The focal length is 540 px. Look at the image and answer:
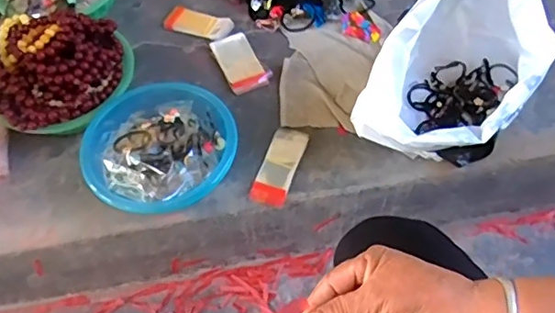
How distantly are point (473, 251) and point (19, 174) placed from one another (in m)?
0.787

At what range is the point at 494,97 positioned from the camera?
2.923 feet

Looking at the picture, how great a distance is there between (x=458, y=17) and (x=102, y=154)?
1.943 feet

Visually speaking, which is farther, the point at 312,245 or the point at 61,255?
the point at 312,245

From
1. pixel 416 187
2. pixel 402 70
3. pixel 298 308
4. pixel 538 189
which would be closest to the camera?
pixel 298 308

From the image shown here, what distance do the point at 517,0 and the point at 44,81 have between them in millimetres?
704

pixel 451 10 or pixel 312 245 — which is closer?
pixel 451 10

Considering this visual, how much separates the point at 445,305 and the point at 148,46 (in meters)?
0.788

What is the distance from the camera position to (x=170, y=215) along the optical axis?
805 millimetres

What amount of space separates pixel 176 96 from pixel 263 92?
165 millimetres

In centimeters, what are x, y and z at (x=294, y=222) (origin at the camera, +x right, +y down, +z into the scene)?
(2.8, 10.6, 86.9)

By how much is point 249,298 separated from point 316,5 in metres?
0.550

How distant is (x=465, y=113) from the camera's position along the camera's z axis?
2.890 ft

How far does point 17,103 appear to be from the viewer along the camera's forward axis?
83.7 cm

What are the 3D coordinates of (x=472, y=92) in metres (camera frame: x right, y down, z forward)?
(0.322, -0.105, 0.894)

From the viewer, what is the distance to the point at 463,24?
886 mm

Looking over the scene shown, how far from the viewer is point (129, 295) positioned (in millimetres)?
939

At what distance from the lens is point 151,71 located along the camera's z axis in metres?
0.978

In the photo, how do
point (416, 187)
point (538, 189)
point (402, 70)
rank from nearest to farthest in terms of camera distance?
point (402, 70) → point (416, 187) → point (538, 189)

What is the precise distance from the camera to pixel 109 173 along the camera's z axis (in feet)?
2.541

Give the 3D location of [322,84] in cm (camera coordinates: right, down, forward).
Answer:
(7.8, -12.4, 94.6)

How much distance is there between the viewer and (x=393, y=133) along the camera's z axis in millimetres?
773

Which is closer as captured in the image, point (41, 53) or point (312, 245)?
point (41, 53)
